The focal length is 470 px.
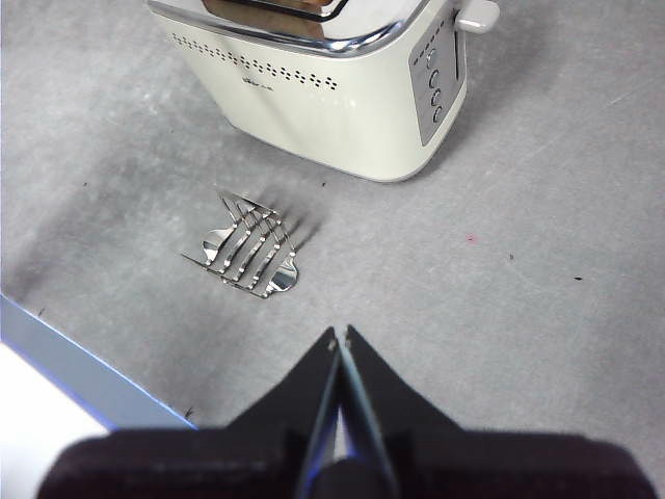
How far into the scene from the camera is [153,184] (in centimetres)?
53.4

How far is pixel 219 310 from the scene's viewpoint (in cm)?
44.8

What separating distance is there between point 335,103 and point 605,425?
0.303 meters

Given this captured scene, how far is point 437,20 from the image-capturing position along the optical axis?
327 mm

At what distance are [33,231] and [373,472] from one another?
0.605 meters

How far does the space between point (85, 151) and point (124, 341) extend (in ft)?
0.874

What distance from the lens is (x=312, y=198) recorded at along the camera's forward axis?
0.473 metres

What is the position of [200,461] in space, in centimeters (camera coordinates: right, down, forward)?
(-1.6, 2.4, 5.4)

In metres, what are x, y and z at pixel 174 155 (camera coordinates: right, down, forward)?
(-0.193, -0.107, 0.545)

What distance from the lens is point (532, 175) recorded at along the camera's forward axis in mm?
423

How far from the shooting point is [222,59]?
0.380 meters

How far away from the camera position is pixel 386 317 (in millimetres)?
404

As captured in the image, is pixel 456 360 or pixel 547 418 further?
pixel 456 360

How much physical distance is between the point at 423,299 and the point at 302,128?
0.604 feet

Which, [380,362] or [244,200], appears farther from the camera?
[244,200]

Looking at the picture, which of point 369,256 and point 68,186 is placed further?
point 68,186

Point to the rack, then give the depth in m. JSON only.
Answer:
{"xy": [248, 255], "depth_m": 0.462}

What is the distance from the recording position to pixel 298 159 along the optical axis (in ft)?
1.632
